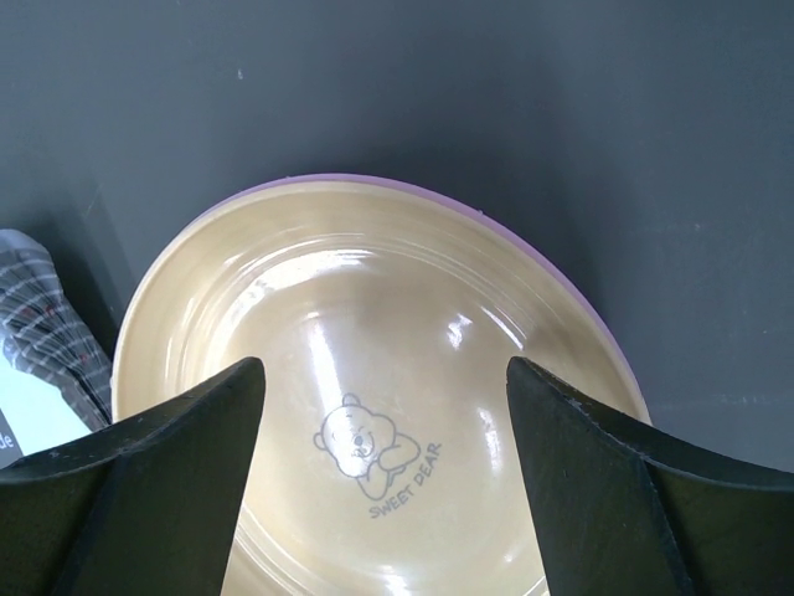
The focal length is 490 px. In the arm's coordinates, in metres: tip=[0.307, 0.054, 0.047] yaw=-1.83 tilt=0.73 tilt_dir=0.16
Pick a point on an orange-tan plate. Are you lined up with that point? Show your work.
Orange-tan plate: at (385, 303)
Where the gripper would land if lowered straight down: (405, 349)
Gap right in the image ~ -0.006 m
Gap up in the image ~ 0.016 m
Image right, in the arm's axes = (cos(yaw), sin(yaw)) = (cos(-1.83), sin(-1.83)) = (-0.256, -0.967)
Image up, in the arm's axes = (-sin(yaw), cos(yaw)) = (0.967, -0.256)
Move = gap right * image right + gap up * image up = -0.006 * (-0.256, -0.967) + 0.016 * (0.967, -0.256) = (0.017, 0.002) m
New position = tip + move = (0.307, 0.054) + (0.017, 0.002) = (0.324, 0.056) m
Length of the move = sqrt(0.017**2 + 0.002**2) = 0.017 m
Lined up (within 0.02 m)? 0.017 < 0.02, so yes
